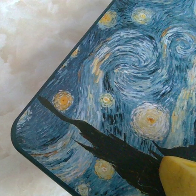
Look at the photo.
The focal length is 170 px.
left or right of the gripper, the tin at <125, 98>?
Answer: right
Wrist camera view: which way, up or down, to aim the gripper at the tin at <125, 98>?
Answer: up
Still short of the tin at <125, 98> after the jaws advance 5cm straight ahead?
Answer: no
